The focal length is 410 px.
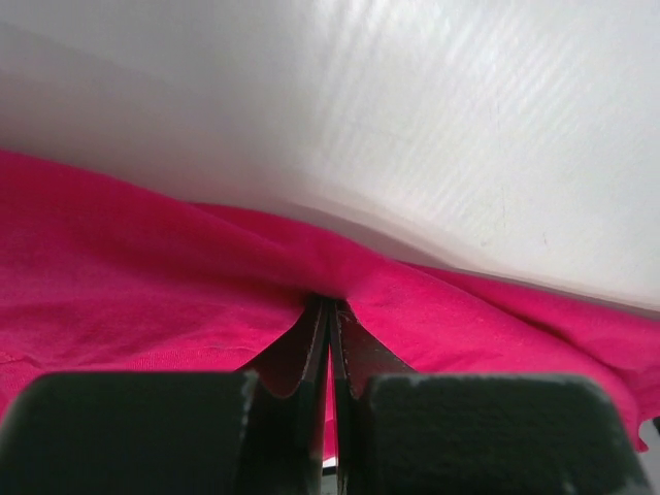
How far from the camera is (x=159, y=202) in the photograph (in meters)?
0.10

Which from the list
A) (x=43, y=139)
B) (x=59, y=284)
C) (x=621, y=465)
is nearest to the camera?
(x=621, y=465)

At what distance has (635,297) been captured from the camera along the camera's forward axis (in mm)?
221

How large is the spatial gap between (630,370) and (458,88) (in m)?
0.23

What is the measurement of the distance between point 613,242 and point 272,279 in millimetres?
144

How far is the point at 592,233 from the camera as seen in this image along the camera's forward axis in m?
0.16

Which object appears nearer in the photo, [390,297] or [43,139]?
[43,139]

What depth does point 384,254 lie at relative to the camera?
140 millimetres

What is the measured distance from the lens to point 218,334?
0.479ft

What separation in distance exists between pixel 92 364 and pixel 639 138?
196 millimetres

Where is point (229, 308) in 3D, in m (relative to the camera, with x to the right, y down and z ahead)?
(-0.034, 0.018, 0.135)

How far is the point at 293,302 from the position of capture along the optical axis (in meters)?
0.14

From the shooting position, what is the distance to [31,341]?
0.415 feet

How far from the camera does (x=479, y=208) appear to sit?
13.2 centimetres

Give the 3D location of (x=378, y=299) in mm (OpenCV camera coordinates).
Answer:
(16, 16, 143)

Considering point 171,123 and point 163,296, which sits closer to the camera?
point 171,123

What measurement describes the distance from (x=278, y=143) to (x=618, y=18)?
0.08 metres
